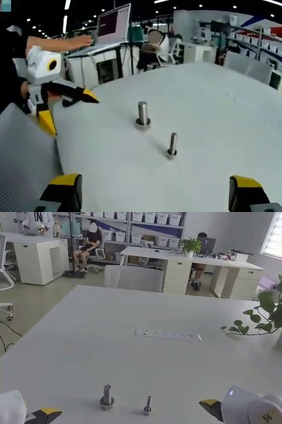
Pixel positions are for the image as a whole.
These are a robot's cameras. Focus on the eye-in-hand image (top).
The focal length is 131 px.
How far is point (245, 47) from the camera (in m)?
2.772
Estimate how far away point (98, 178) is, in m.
0.209
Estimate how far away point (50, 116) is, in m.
0.167
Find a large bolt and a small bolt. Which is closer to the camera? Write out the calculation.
Large bolt: pixel (142, 114), depth: about 29.3 cm
Small bolt: pixel (172, 145), depth: about 22.7 cm
Comparison: 22.7 < 29.3
Closer to the camera: small bolt
